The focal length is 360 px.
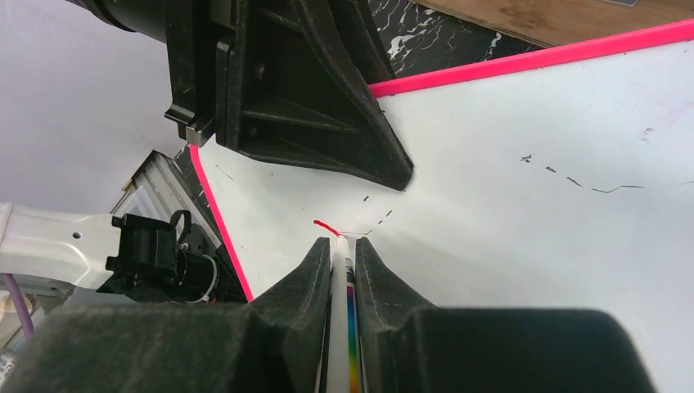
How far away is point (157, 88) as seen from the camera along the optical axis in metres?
0.613

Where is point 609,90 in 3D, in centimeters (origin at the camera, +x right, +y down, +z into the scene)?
(9.2, -3.9, 12.4)

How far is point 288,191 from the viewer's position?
0.202 metres

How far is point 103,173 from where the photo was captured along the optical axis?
24.90 inches

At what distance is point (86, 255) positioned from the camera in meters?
0.330

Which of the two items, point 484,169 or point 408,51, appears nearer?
point 484,169

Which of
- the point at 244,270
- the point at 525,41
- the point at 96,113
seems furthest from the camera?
the point at 96,113

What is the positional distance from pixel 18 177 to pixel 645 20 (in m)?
0.845

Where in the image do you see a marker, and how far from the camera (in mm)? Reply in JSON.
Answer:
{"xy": [340, 345], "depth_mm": 89}

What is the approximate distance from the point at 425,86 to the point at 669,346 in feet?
0.490

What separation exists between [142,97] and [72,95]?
98 millimetres

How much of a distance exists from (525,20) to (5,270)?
0.574 metres

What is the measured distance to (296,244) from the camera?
0.696ft

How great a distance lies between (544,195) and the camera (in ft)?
0.480

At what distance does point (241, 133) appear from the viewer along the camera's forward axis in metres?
0.148

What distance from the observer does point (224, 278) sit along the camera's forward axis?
0.465 metres

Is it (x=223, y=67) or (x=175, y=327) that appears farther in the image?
(x=223, y=67)

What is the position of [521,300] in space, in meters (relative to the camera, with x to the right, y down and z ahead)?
(0.084, 0.048, 0.170)
